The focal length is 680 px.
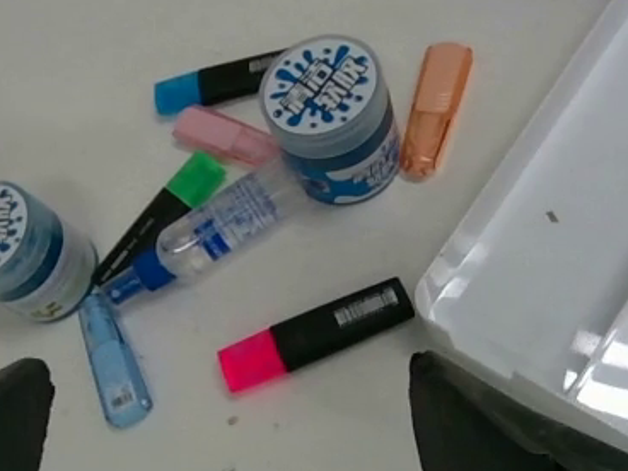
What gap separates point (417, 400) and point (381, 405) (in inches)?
7.86

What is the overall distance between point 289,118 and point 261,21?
0.158 m

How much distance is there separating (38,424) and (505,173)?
0.291 m

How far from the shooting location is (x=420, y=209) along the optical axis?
1.245ft

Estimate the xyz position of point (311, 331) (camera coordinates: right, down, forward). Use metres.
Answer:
(-0.002, 0.050, 0.348)

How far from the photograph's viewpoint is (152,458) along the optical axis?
1.160ft

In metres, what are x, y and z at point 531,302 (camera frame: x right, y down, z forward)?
(0.107, 0.034, 0.341)

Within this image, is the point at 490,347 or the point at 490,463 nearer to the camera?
the point at 490,463

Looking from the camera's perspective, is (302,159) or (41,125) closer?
(302,159)

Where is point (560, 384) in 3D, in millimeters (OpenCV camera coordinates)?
(114, 70, 320)

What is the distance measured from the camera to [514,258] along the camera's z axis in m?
0.352

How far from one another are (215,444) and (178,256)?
0.107 meters

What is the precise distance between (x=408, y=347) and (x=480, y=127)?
133 millimetres

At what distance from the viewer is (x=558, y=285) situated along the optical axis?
34.1cm

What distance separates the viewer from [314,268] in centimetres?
37.9

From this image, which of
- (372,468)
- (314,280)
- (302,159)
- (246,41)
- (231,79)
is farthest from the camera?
(246,41)

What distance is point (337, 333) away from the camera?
34.5 centimetres

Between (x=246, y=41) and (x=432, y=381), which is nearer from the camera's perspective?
(x=432, y=381)

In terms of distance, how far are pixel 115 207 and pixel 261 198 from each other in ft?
0.362

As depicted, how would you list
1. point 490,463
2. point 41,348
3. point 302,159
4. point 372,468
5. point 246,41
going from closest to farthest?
point 490,463 → point 372,468 → point 302,159 → point 41,348 → point 246,41

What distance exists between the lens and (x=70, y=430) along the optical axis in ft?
1.222

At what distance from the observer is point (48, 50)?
20.41 inches

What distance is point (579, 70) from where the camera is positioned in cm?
38.2
